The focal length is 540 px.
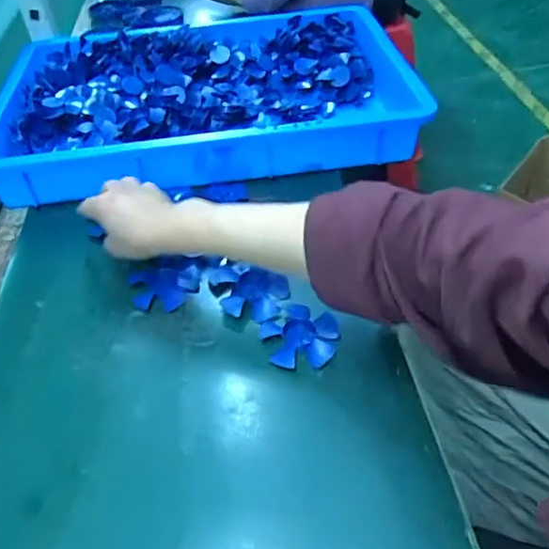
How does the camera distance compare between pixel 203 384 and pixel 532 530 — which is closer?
pixel 203 384

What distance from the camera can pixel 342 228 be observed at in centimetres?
40.5

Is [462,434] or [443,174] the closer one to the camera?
[462,434]

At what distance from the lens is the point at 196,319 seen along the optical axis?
53.0cm

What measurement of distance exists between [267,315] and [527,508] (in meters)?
0.541

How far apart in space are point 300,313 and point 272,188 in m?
0.210

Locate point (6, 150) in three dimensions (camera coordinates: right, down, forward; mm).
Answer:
(-360, -165, 692)

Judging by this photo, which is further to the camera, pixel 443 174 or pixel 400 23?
pixel 443 174

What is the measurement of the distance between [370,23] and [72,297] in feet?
2.002

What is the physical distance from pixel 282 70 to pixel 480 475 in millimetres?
684

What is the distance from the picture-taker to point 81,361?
1.673 ft

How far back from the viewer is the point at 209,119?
75.7cm

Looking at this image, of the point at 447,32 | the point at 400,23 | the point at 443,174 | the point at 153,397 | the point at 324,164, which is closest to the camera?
the point at 153,397

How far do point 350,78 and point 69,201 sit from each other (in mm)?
437

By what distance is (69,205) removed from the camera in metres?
0.657

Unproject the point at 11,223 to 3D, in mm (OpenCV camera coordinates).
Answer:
(-325, -63, 645)

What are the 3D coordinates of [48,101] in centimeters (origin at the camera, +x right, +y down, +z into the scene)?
(-31.5, -24.0, 71.8)

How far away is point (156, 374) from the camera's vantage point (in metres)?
0.492

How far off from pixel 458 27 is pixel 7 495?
2.759 m

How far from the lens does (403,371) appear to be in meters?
0.483

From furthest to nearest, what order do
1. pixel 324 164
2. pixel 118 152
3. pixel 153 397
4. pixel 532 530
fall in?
pixel 532 530 → pixel 324 164 → pixel 118 152 → pixel 153 397

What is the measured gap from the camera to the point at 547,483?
2.603 feet

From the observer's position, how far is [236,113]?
74.6 centimetres
